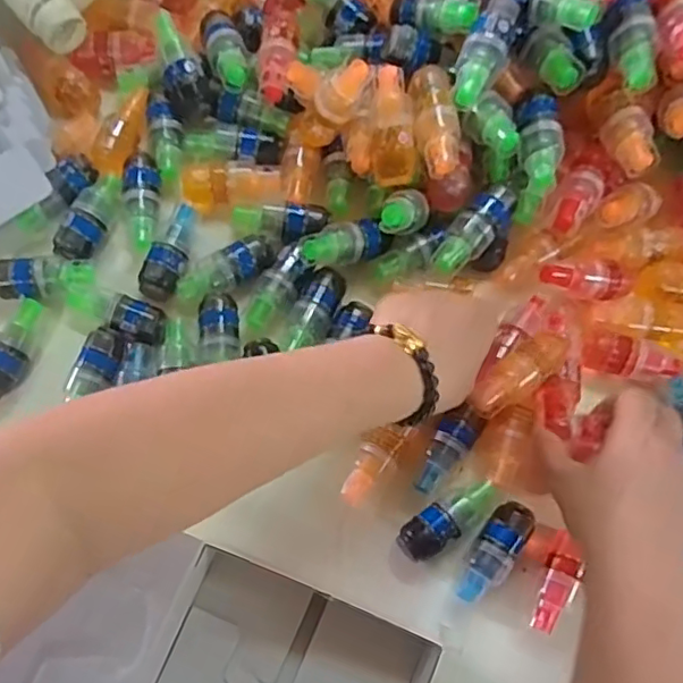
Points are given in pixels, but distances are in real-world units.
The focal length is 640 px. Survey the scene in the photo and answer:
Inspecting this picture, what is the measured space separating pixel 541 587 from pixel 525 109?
0.343 m

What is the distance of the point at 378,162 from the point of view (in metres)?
0.506

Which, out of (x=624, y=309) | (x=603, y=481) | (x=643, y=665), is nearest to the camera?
(x=643, y=665)

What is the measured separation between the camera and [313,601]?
418mm

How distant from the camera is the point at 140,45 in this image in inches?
22.16

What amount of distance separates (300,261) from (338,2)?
0.214 m

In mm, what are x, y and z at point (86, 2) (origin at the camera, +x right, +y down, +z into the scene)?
(-208, -262, 548)

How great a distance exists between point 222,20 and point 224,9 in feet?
0.136

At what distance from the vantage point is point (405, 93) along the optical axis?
19.73 inches

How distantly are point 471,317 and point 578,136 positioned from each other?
0.772 feet

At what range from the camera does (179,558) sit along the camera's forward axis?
34.9cm

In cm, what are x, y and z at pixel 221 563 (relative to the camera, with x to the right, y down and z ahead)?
(-8.6, 16.0, 42.8)

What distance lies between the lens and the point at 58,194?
50.0cm

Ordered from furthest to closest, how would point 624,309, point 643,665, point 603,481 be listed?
point 624,309 > point 603,481 > point 643,665

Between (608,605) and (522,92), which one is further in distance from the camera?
(522,92)

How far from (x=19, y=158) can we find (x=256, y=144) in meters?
0.179

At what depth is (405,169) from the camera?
0.500 metres

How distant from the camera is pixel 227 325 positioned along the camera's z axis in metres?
0.477

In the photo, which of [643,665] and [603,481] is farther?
[603,481]

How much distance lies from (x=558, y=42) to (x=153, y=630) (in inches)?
19.15

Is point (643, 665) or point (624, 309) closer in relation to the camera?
point (643, 665)

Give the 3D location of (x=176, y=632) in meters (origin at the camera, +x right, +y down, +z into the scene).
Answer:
(-0.114, 0.201, 0.403)

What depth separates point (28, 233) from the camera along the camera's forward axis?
49.8 centimetres
